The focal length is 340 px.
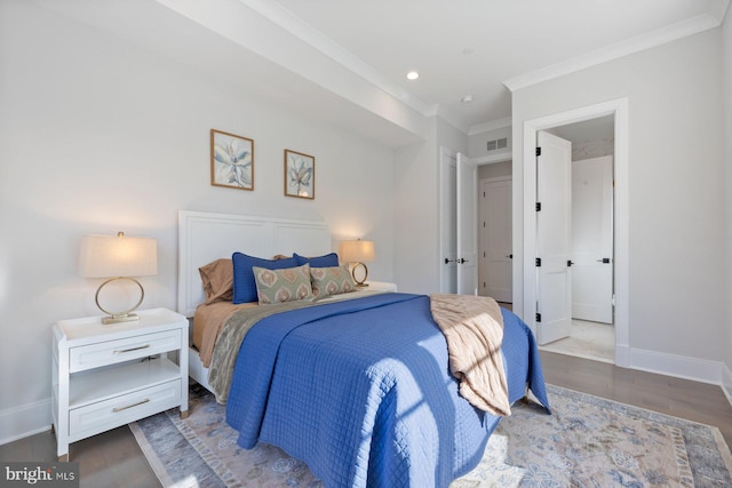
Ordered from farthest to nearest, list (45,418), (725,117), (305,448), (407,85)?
(407,85) > (725,117) > (45,418) > (305,448)

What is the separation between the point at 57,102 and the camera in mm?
2111

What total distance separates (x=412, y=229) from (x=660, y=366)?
2.85 metres

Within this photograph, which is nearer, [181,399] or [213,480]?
[213,480]

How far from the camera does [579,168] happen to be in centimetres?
496

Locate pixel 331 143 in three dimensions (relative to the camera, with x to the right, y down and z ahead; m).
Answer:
(-0.41, -1.18, 3.94)

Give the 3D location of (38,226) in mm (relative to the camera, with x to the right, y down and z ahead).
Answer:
(-1976, -103, 2029)

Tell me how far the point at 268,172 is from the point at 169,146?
0.90 metres

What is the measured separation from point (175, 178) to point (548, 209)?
3.64m

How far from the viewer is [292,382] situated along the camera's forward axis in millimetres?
1527

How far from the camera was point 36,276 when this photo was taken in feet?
6.63

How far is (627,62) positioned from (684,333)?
2424 mm

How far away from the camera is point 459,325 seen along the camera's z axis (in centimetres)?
177

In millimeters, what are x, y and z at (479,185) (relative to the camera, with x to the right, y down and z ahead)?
(2170, -1112, 6414)

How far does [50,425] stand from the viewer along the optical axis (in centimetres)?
202

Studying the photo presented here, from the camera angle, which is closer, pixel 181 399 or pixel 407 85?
pixel 181 399

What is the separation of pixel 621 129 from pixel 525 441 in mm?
2850

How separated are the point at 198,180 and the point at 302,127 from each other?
4.30ft

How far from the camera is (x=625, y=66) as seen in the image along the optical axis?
10.1 ft

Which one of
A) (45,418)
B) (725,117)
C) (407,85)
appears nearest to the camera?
(45,418)

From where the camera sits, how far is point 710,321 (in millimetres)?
2695

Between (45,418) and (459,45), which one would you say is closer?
(45,418)

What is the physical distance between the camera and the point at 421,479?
3.78 feet
